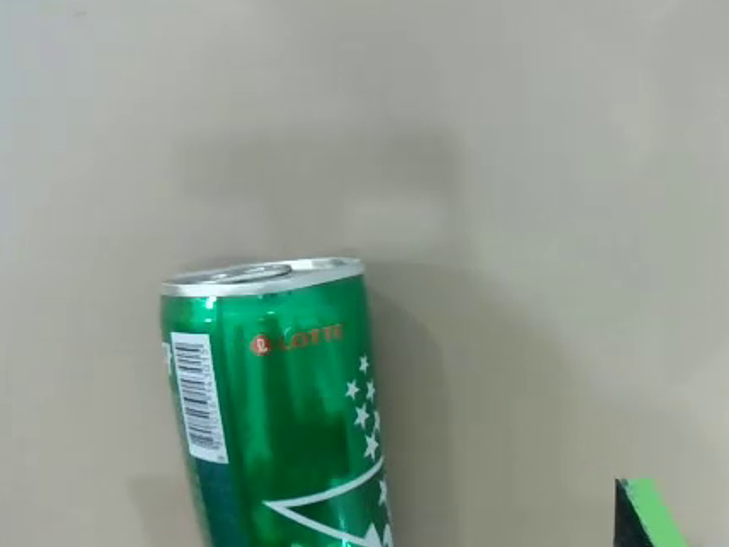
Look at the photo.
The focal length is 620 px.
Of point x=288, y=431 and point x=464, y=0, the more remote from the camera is point x=464, y=0.
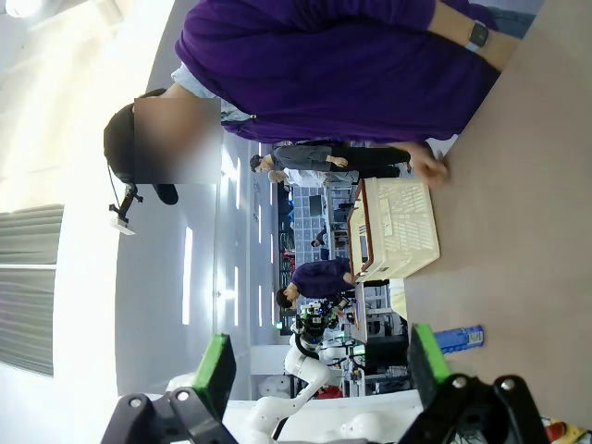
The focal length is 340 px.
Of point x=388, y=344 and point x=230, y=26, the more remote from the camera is point x=388, y=344.
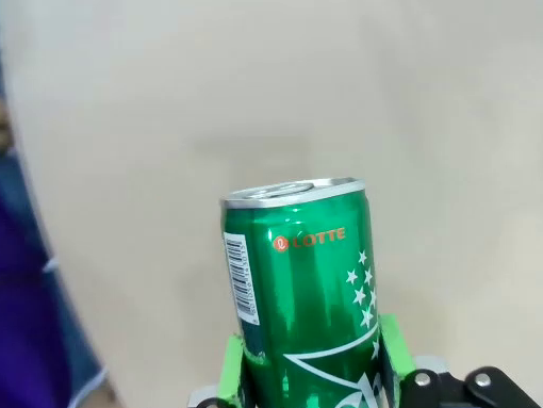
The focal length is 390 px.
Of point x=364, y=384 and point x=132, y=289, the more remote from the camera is point x=132, y=289.
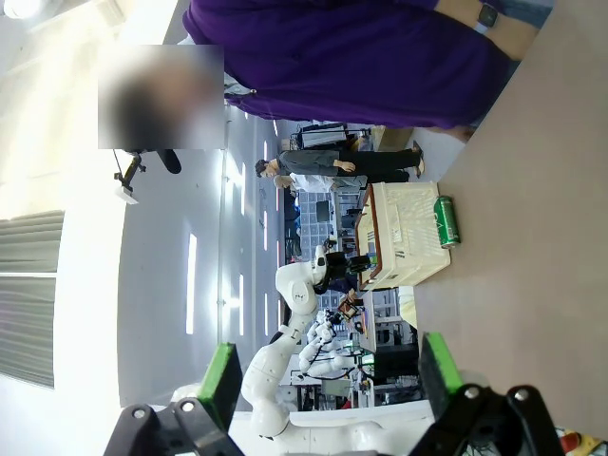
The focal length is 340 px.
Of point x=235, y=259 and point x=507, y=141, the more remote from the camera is point x=235, y=259.
